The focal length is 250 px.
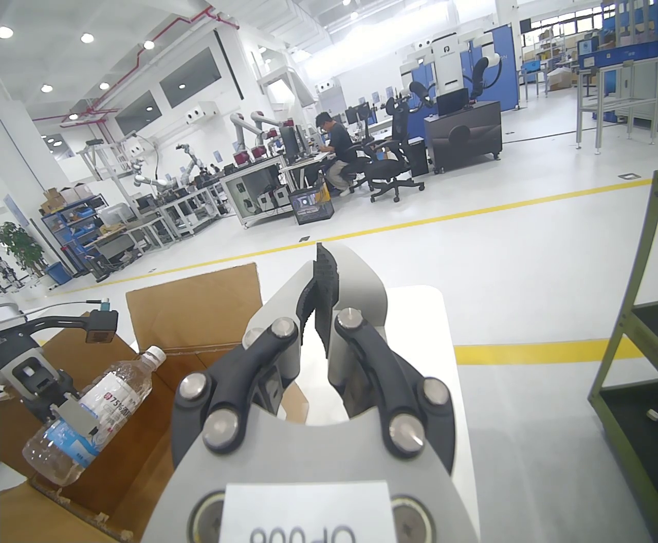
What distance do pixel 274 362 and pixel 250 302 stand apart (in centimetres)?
30.4

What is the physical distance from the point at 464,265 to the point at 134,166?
652.6 centimetres

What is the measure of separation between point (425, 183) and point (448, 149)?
0.53 metres

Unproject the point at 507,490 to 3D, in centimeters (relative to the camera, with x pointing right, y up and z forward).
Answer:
(56.3, -65.8, 64.5)

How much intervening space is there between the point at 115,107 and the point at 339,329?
359.21 inches

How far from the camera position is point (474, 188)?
2.49m

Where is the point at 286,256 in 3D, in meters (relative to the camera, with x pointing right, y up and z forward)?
(-0.327, 0.085, 2.598)

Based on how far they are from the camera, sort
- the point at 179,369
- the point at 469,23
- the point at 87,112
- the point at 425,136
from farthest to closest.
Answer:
1. the point at 87,112
2. the point at 469,23
3. the point at 425,136
4. the point at 179,369

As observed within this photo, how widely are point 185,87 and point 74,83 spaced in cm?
220.9

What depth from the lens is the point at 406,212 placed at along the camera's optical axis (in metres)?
2.56

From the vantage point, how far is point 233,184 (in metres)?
3.78

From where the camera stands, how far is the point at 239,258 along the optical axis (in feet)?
9.84

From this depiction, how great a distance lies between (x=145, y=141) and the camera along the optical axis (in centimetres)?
615.0

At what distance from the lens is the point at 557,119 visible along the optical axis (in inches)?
133.86

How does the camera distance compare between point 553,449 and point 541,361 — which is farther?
point 541,361

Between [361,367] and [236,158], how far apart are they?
4189 millimetres

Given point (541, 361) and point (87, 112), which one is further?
point (87, 112)

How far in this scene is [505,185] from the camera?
2302 mm

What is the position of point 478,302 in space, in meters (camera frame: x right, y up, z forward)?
(0.866, -0.197, 1.278)

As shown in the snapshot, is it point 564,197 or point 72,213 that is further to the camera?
point 72,213

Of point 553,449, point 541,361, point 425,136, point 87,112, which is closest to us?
point 553,449

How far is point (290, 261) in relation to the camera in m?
2.48

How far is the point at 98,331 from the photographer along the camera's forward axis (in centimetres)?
34.2
